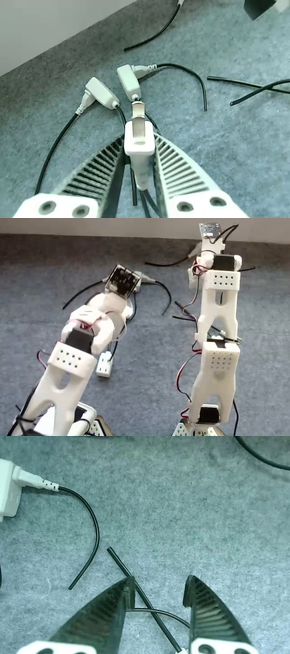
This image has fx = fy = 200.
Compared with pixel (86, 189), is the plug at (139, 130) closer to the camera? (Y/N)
N
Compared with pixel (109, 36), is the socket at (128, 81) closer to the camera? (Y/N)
Y
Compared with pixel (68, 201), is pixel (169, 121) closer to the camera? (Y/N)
N
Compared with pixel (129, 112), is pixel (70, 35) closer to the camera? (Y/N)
N
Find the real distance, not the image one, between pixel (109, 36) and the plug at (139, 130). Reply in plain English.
I get 0.296 m.
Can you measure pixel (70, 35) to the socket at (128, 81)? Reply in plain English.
approx 0.181 m
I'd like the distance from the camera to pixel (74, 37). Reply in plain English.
Estimated at 0.380 m.
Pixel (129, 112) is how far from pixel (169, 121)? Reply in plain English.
0.060 m
